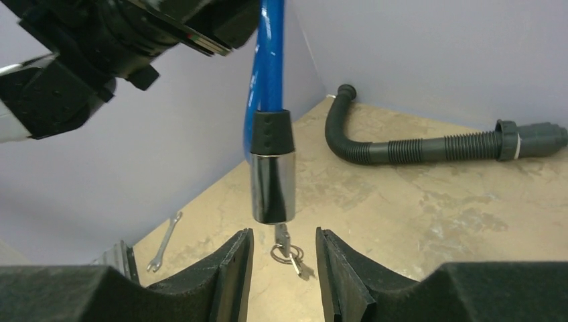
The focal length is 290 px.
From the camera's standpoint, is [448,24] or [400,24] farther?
[400,24]

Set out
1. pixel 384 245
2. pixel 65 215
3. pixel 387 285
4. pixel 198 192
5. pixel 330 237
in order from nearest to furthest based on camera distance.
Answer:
1. pixel 387 285
2. pixel 330 237
3. pixel 384 245
4. pixel 65 215
5. pixel 198 192

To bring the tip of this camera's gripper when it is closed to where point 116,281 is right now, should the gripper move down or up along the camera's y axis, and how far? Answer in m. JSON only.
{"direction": "up", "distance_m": 0.022}

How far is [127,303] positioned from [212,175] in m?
0.82

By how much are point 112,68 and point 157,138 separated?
1.700 feet

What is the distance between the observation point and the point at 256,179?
15.4 cm

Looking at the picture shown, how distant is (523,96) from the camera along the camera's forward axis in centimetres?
46.7

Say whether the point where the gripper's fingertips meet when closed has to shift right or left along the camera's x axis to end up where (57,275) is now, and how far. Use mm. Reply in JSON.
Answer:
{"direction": "left", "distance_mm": 24}

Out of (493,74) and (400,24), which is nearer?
(493,74)

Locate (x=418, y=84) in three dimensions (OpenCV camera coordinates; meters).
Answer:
(0.281, -0.172, 0.625)

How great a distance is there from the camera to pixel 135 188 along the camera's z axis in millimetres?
739

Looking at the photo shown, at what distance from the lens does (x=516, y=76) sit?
458 mm

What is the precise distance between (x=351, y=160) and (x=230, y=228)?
30.4cm

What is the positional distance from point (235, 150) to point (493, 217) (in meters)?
0.63

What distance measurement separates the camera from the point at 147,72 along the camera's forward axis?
26.2 cm

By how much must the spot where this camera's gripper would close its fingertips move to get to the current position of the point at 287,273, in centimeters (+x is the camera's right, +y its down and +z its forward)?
(-0.1, 15.0, 35.0)

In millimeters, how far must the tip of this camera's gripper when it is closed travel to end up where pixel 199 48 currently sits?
138

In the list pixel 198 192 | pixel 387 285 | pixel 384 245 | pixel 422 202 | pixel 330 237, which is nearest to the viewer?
pixel 387 285

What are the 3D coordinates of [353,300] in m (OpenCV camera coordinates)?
(0.015, 0.032, 0.067)

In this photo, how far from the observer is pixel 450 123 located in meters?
0.61

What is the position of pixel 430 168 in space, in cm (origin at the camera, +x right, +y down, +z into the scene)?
(26.4, 0.7, 54.0)

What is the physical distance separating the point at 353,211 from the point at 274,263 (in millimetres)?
173

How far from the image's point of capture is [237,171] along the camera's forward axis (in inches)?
31.82

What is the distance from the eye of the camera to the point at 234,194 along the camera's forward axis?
733mm

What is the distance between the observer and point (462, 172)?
50.5 cm

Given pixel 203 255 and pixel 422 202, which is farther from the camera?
pixel 203 255

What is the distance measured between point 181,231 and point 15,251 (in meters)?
0.33
